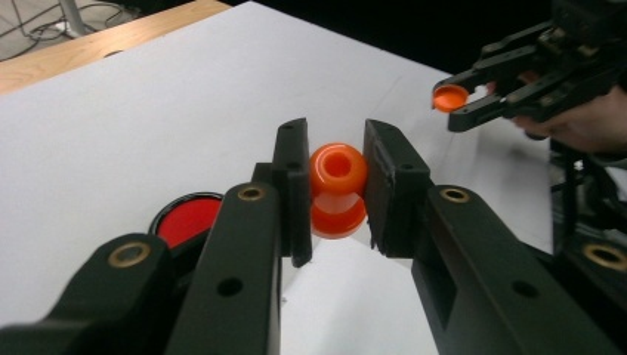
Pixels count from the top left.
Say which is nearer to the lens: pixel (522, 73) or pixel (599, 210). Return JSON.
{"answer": "pixel (522, 73)"}
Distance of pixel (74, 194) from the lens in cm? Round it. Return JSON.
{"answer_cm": 24}
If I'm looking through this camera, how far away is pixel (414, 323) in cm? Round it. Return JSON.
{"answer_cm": 21}
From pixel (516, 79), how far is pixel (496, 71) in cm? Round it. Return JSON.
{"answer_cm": 3}
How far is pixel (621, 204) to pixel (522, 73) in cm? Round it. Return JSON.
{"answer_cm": 67}
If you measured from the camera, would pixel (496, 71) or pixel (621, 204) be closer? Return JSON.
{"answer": "pixel (496, 71)"}
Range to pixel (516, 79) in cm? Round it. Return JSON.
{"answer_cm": 29}
